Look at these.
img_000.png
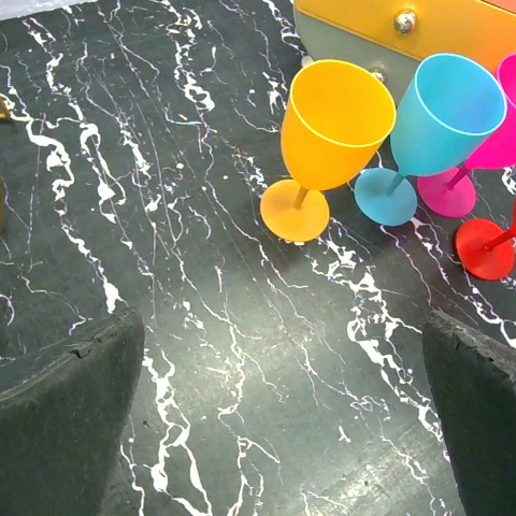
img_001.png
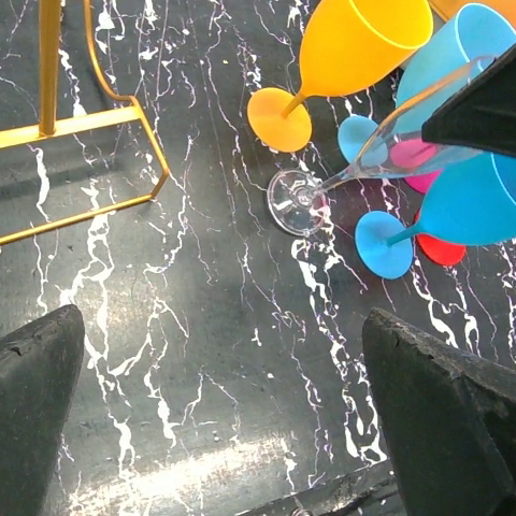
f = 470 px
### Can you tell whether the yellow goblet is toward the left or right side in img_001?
right

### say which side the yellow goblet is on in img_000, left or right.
right

